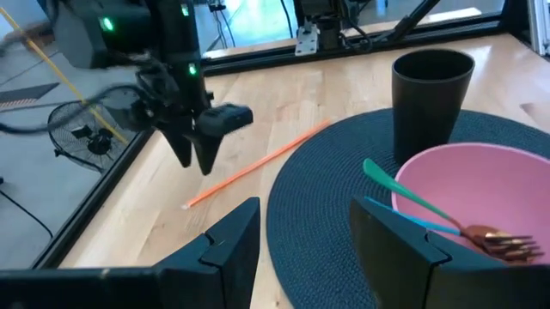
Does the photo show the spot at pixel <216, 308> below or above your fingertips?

below

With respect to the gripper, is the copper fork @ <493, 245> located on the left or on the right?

right

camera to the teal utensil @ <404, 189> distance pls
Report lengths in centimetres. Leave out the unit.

25.0

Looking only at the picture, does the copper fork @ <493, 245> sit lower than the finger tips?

yes

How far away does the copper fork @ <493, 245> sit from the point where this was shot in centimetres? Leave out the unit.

24.9

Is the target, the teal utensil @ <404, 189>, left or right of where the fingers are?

right

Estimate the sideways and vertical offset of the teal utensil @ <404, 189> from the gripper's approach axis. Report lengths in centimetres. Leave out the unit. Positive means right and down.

+10.4, +5.7

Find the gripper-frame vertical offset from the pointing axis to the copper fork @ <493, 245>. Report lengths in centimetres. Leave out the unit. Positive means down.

+10.4

